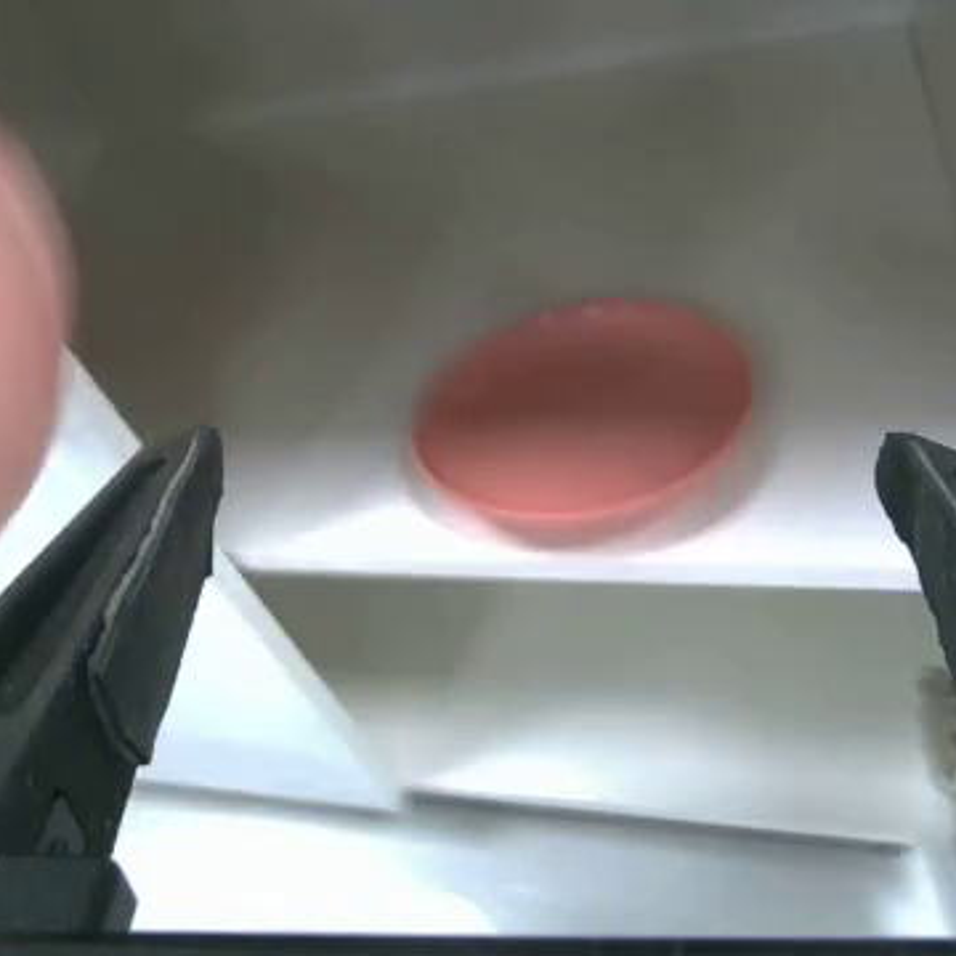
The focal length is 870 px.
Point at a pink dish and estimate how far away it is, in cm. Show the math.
Pixel: (582, 412)
Edges: (412, 422), (750, 422)
Apparent size = 750 − 412 = 338 px
Physical size ≈ 17.2 cm
Depth = focal length × physical size ÷ apparent size = 870 × 17.2 ÷ 338 = 44.3 cm
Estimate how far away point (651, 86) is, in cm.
68.8
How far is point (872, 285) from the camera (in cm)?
47.9
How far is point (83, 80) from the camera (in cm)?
76.8
